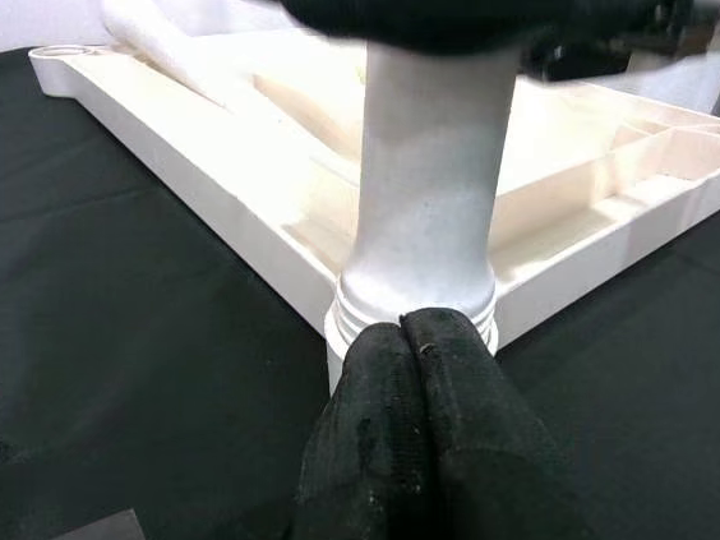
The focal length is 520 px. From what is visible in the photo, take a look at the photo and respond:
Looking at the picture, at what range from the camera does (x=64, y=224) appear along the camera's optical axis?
0.28 metres

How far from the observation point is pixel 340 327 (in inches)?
6.02

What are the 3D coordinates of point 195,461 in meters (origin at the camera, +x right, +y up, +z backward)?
(-0.052, -0.061, -0.166)

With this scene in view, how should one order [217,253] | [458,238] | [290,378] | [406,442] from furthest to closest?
[217,253] > [290,378] > [458,238] > [406,442]

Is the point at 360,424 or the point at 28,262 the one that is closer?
the point at 360,424

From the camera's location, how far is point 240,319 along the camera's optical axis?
22.2 centimetres

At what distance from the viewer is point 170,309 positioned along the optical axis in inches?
8.93

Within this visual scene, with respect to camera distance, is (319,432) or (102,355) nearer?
(319,432)

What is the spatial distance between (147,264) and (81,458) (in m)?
0.11

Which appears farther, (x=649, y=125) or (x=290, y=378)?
(x=649, y=125)

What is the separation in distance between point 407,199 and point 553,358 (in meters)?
0.13

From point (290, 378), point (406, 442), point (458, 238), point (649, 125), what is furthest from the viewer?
point (649, 125)

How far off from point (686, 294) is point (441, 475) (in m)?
0.26

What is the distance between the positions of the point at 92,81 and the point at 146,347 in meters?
0.24

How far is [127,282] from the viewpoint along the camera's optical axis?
24.2cm

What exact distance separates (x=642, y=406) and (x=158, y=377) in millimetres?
185

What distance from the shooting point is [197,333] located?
215 millimetres

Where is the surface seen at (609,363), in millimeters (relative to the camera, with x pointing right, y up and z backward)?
(105, -39, -217)

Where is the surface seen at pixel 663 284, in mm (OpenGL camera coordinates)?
(157, -7, -268)

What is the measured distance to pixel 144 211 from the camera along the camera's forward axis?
29.5 cm

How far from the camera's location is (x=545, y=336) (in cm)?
22.5

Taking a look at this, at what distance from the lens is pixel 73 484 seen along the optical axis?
0.520 feet

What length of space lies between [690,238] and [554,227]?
0.309 feet
